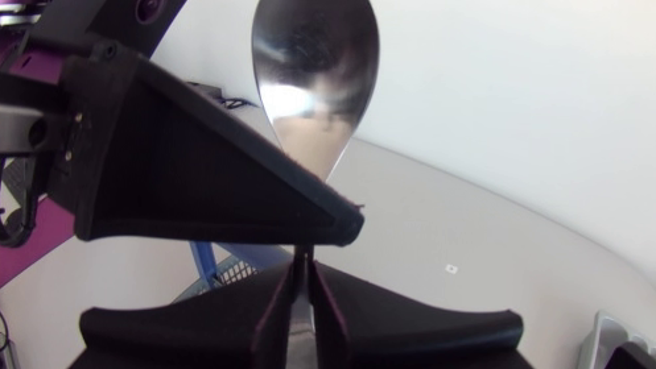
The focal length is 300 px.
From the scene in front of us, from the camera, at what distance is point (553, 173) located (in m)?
0.503

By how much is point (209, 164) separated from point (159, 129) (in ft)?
0.053

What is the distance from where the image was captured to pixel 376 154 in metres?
0.714

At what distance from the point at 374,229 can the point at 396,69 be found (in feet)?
1.209

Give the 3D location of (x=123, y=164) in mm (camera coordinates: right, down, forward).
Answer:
(-49, -5, 60)

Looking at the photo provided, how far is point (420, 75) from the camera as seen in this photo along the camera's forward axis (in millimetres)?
606

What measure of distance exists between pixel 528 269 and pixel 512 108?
1.022 ft

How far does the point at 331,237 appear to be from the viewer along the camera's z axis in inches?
3.49

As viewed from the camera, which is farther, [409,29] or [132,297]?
[409,29]

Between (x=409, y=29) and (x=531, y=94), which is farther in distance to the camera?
(x=409, y=29)

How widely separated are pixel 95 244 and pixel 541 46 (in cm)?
91.7

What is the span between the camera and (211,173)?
7.5 cm

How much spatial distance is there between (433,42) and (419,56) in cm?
4.7

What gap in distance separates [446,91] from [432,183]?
0.663 feet

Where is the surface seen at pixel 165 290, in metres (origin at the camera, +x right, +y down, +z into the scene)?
(-0.237, 0.157, 0.376)

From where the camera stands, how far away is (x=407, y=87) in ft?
2.097

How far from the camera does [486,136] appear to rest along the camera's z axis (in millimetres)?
574

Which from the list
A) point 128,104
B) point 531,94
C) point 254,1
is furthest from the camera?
point 254,1

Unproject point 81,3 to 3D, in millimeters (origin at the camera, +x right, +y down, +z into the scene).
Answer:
(-82, -63, 61)

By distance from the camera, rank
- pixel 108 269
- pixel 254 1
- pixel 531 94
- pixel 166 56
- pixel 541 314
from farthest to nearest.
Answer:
pixel 166 56 > pixel 254 1 > pixel 531 94 > pixel 108 269 > pixel 541 314

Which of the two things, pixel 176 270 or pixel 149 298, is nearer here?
pixel 149 298

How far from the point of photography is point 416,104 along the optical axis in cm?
64.4

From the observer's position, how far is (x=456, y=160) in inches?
25.36
